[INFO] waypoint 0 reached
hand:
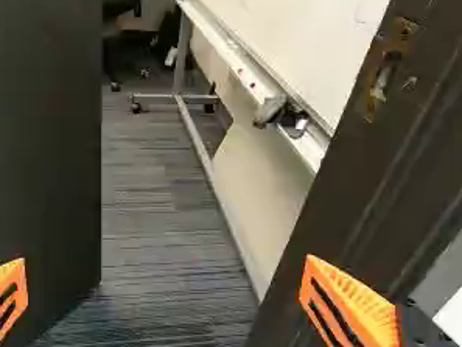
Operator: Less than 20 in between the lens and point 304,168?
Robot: No.
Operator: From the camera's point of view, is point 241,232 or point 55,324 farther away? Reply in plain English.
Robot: Point 241,232 is more distant.
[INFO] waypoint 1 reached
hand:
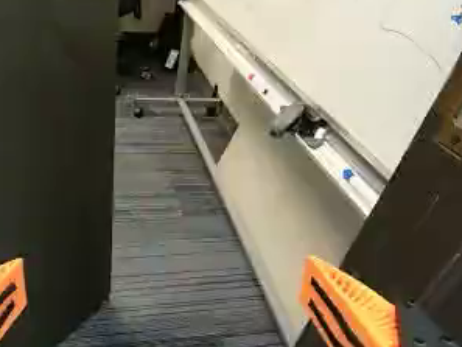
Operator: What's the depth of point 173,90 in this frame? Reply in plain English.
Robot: 100.2 in from the camera.
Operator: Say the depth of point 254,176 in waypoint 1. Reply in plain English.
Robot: Maybe 59.5 in.
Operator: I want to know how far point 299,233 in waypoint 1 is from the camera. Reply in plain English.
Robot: Looks like 47.9 in.
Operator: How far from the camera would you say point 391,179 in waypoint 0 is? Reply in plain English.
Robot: Maybe 11.0 in.
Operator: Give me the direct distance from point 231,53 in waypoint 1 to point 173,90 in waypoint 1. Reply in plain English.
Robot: My estimate is 49.1 in.
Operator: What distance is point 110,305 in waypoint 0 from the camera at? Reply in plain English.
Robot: I'd estimate 45.5 in.
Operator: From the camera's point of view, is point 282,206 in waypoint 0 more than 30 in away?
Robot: Yes.
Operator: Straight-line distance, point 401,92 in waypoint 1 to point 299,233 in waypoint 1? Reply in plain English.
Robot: It comes to 23.0 in.
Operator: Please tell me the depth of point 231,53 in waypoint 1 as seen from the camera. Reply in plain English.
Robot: 54.0 in from the camera.
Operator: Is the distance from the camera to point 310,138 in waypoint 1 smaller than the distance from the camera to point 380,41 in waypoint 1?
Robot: No.
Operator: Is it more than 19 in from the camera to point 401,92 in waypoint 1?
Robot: Yes.
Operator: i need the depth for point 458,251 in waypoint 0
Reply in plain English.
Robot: About 10.2 in from the camera.
